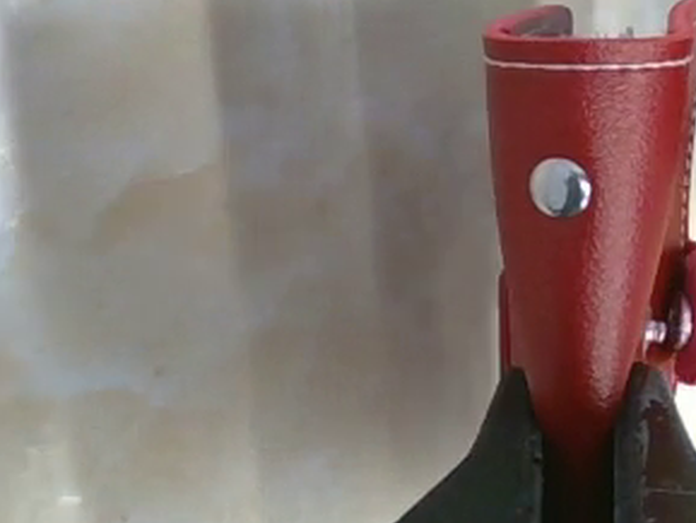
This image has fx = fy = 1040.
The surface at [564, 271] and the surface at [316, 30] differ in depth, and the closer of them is the surface at [564, 271].
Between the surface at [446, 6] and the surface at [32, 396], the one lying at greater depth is the surface at [446, 6].
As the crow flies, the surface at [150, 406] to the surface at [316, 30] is 62mm.
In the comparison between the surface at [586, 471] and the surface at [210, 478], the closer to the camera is the surface at [586, 471].
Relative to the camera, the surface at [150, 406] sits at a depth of 162mm.
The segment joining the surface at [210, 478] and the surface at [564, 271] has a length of 82mm.
